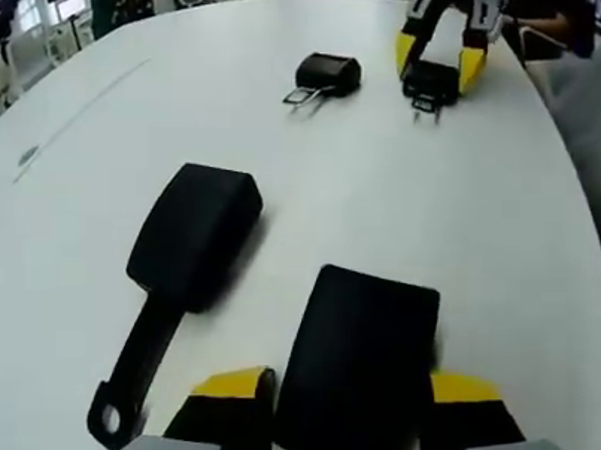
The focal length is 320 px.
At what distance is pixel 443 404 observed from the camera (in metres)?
0.075

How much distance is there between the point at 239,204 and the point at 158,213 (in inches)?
1.80

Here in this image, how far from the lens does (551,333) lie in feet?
0.389

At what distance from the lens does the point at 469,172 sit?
194mm

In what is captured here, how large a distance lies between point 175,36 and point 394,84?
0.465 m

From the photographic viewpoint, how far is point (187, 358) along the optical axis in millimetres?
138

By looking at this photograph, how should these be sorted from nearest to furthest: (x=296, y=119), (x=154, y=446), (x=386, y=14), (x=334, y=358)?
(x=154, y=446)
(x=334, y=358)
(x=296, y=119)
(x=386, y=14)

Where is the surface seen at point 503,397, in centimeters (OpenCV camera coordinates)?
(9.0, 8.1, 10.7)

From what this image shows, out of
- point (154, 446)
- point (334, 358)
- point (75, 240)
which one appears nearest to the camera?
point (154, 446)

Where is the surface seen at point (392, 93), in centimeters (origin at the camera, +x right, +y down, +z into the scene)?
(8.4, -12.4, 26.7)

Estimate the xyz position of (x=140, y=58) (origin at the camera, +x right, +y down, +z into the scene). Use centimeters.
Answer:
(-28.5, -28.0, 44.0)

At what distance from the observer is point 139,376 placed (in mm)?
130

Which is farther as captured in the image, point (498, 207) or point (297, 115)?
point (297, 115)

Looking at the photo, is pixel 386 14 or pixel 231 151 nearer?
pixel 231 151

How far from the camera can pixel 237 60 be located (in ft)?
1.159

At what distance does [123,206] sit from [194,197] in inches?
3.50

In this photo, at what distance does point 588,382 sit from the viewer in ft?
0.315

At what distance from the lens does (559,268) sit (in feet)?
0.457

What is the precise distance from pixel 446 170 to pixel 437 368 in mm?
134

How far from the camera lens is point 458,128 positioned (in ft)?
0.743

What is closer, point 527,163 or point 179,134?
point 527,163

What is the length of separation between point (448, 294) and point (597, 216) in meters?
0.156

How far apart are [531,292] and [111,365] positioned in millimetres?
231
